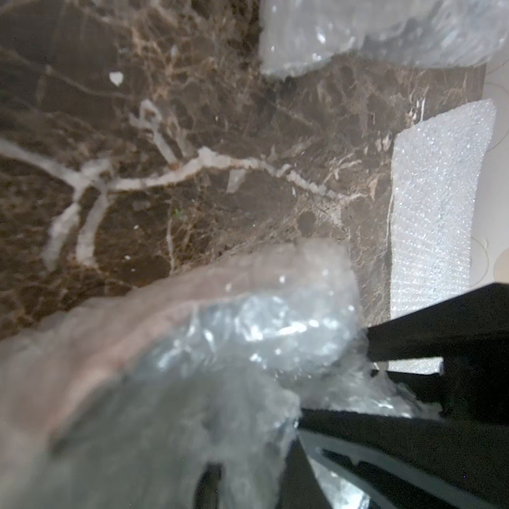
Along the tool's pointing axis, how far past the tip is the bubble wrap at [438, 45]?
6.7 centimetres.
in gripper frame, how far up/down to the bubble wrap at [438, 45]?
Up: 10.6 centimetres.
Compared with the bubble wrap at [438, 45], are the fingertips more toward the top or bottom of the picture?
Bottom.
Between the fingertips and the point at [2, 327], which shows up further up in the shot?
The point at [2, 327].
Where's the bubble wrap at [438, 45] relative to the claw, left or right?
Right.
